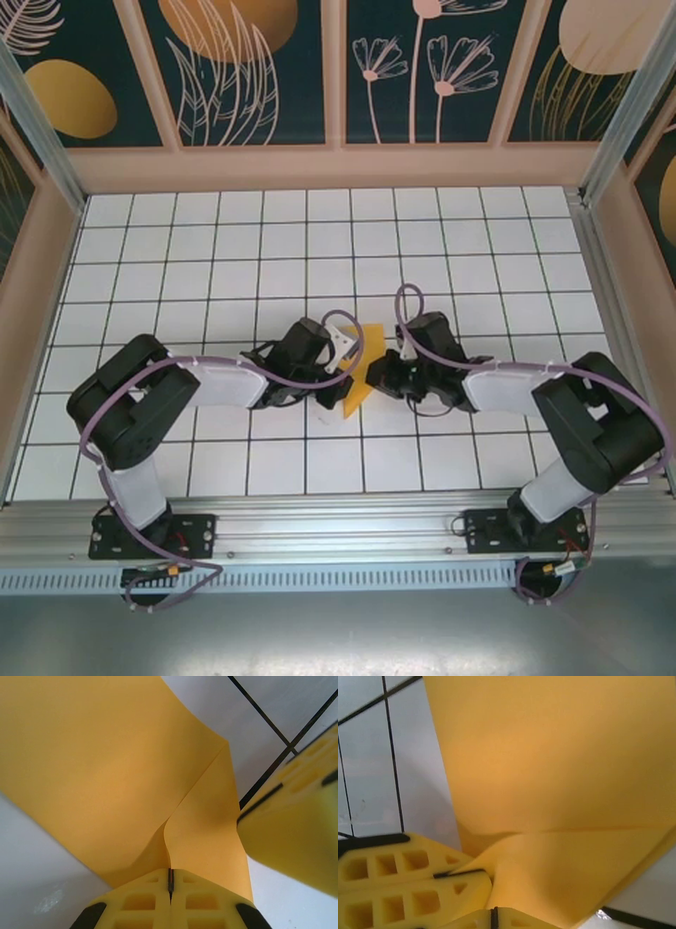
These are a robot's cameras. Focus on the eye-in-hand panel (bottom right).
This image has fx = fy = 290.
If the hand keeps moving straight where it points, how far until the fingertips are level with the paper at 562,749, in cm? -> 2.8
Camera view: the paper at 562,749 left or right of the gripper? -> right
